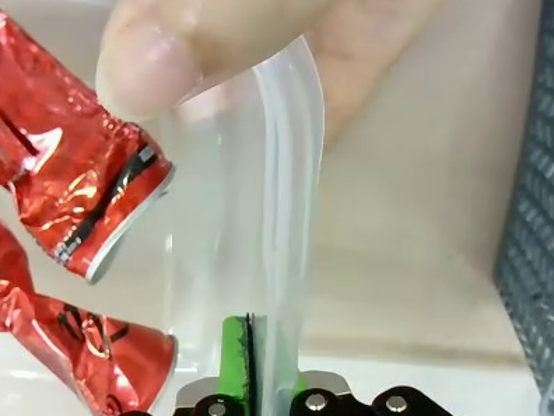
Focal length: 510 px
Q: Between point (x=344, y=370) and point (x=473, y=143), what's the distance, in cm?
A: Estimated: 20.2cm.
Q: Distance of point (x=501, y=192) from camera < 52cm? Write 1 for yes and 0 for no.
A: 1
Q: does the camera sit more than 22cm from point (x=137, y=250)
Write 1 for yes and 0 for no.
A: 1
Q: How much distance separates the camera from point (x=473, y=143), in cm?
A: About 31.0cm.
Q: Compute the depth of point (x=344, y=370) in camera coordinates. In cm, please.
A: 39.1cm from the camera.
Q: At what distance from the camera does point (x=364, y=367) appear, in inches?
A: Roughly 15.4in from the viewpoint.
